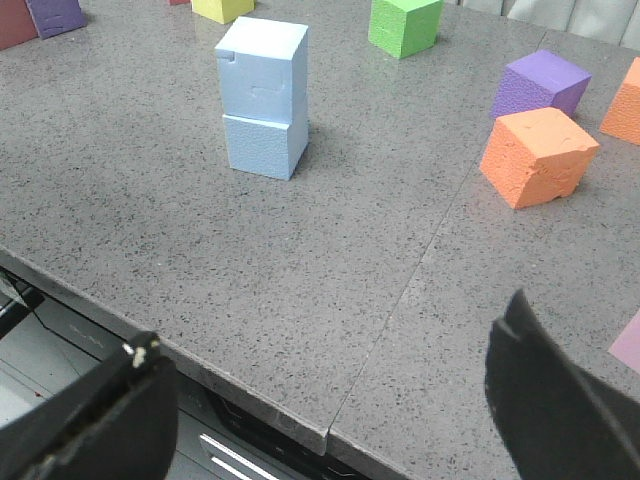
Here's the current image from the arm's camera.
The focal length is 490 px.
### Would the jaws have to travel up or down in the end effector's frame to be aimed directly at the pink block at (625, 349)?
down

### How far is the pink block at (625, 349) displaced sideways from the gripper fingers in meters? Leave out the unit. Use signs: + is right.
+0.205

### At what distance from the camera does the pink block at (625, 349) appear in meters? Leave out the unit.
0.338

